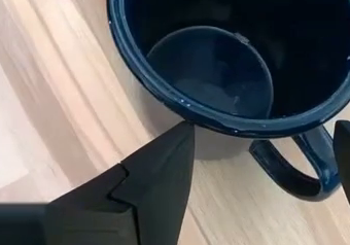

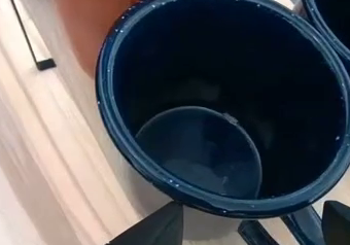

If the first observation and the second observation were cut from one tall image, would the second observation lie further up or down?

Up.

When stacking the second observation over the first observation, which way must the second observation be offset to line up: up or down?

Up.

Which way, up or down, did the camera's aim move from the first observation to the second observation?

Up.

